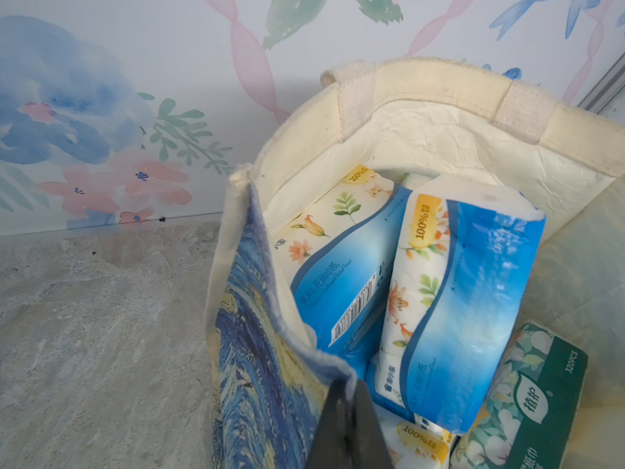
What translation, sideways and vertical only, points the jaws at the green-white pack at (x=530, y=413)? Measure in m. Roughly is fine.
0.14 to the right and 0.13 down
How far is it, along the gripper's heading, from the fingertips to the green-white pack at (x=530, y=413)? Measure in m. Roughly is fine.
0.07
